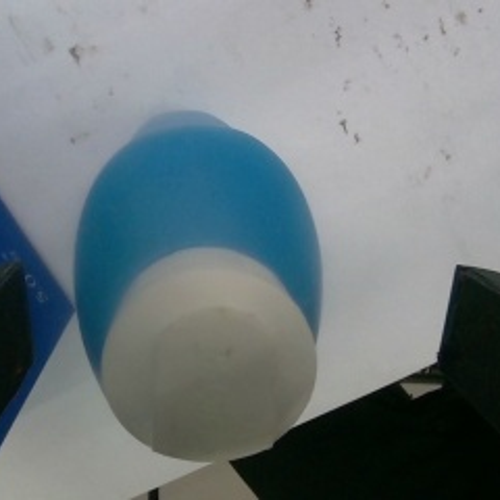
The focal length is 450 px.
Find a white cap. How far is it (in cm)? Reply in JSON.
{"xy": [209, 359], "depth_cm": 5.6}
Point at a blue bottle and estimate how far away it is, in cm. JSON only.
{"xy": [201, 261], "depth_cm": 6.6}
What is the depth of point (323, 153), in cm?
23.9
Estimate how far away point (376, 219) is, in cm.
25.1
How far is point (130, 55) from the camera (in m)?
0.221
